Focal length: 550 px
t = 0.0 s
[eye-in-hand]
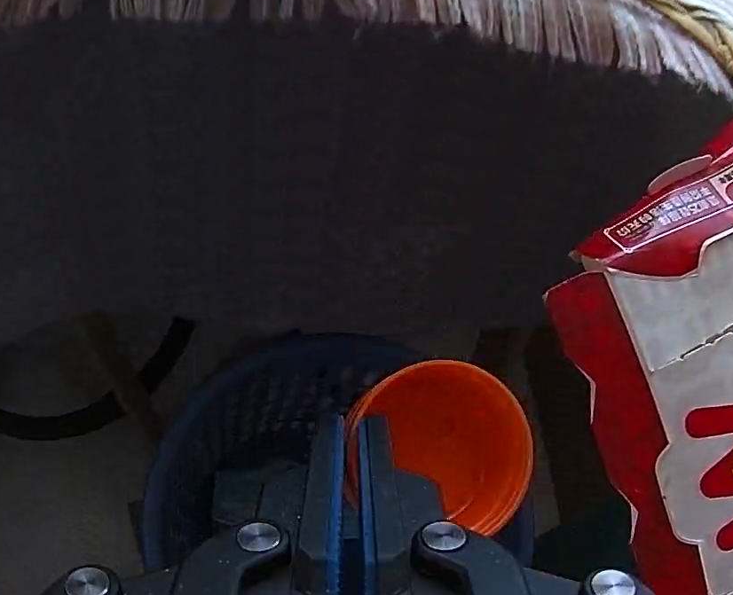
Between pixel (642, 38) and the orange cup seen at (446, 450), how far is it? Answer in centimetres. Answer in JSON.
{"value_cm": 12.3}
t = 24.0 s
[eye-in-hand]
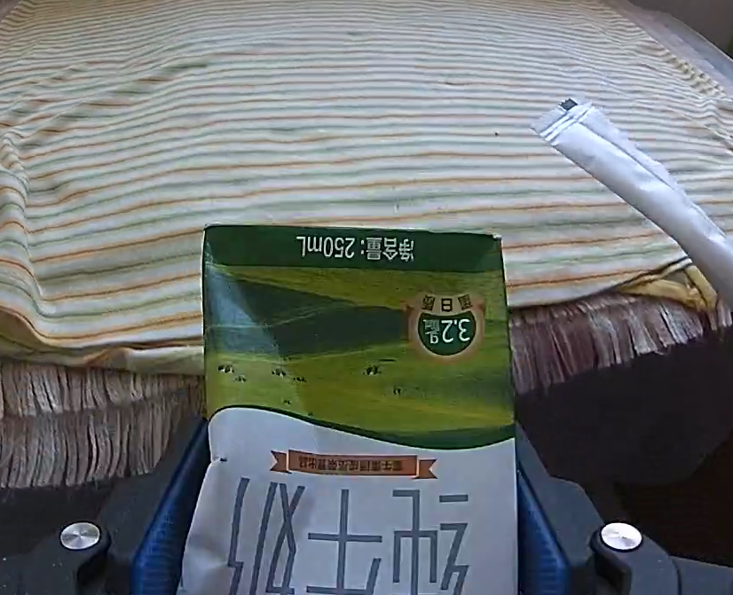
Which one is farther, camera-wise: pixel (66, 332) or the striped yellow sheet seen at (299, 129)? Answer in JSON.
{"value": "striped yellow sheet seen at (299, 129)"}
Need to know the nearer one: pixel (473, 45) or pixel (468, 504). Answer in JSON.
{"value": "pixel (468, 504)"}
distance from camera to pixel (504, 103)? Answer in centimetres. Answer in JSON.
{"value_cm": 26.5}
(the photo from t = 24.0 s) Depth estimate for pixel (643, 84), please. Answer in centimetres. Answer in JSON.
{"value_cm": 32.2}
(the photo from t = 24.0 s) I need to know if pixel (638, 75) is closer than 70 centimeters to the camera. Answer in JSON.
{"value": true}
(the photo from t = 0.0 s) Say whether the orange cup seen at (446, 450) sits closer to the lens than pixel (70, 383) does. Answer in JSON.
{"value": true}
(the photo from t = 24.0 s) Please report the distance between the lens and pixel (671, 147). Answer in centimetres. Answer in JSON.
{"value_cm": 26.6}
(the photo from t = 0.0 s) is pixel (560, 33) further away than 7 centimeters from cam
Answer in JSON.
{"value": true}
